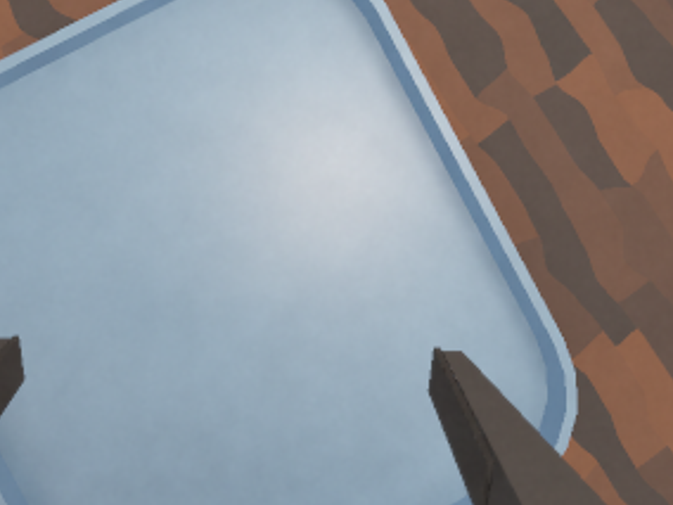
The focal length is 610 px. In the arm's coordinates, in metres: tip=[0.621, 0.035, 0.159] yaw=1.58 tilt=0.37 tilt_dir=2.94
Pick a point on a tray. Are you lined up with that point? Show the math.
Tray: pixel (209, 302)
Going straight down, the gripper lands at: (223, 298)
Offset right in the picture ≈ -0.007 m
Offset up in the picture ≈ -0.002 m
Picture right, in the arm's axes = (cos(yaw), sin(yaw)) = (cos(1.58), sin(1.58)) = (-0.009, 1.000)
Picture up, in the arm's axes = (-sin(yaw), cos(yaw)) = (-1.000, -0.009)
Move = offset right × picture right + offset up × picture up = -0.007 × (-0.009, 1.000) + (-0.002) × (-1.000, -0.009) = (0.002, -0.007) m
Target = tip + move = (0.621, 0.035) + (0.002, -0.007) = (0.623, 0.028) m
Length of the move = √(0.002² + (-0.007)²) = 0.007 m
Lined up (within 0.02 m)? 0.007 < 0.02, so yes
